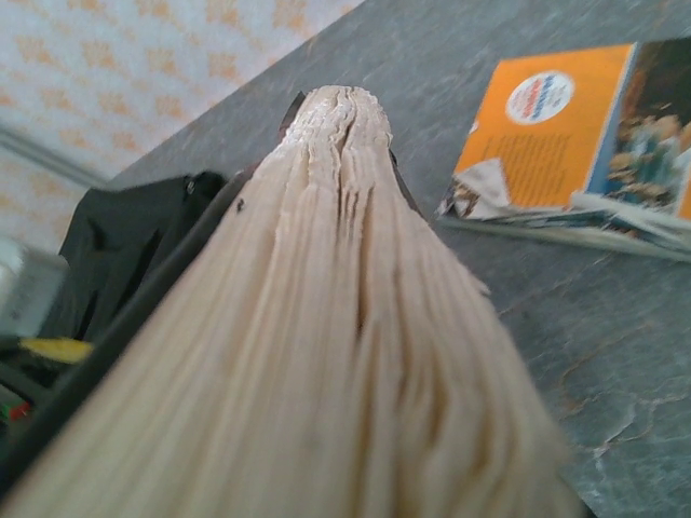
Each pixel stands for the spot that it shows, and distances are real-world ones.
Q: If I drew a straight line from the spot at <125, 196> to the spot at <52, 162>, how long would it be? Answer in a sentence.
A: The estimated distance from the spot at <52, 162> to the spot at <125, 196> is 45.9 cm.
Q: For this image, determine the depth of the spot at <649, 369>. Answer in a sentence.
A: The spot at <649, 369> has a depth from the camera of 23.7 cm.
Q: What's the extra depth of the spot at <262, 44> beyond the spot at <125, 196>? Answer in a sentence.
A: Along the optical axis, the spot at <262, 44> lies beyond the spot at <125, 196> by 12.4 cm.
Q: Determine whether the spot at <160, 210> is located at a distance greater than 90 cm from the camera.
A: No.
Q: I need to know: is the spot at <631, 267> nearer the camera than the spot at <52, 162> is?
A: Yes.
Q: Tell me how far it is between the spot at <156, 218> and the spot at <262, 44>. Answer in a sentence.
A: In the real scene, the spot at <156, 218> and the spot at <262, 44> are separated by 34.2 cm, point to point.
